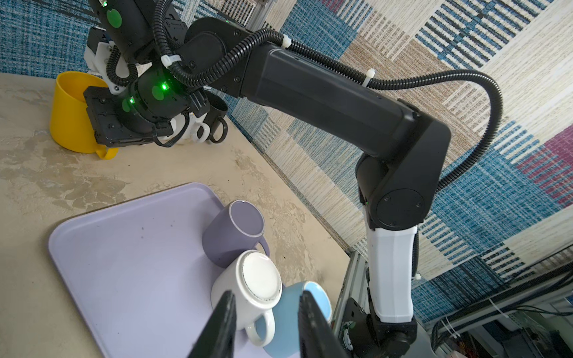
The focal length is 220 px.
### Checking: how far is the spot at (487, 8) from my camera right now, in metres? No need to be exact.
0.52 m

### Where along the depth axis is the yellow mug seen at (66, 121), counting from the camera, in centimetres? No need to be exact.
30 cm

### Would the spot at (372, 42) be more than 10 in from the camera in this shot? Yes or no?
Yes

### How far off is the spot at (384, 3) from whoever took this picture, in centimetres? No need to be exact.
59 cm

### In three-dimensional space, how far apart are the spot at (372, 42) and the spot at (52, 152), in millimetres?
737 mm

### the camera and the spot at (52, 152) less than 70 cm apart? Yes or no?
Yes

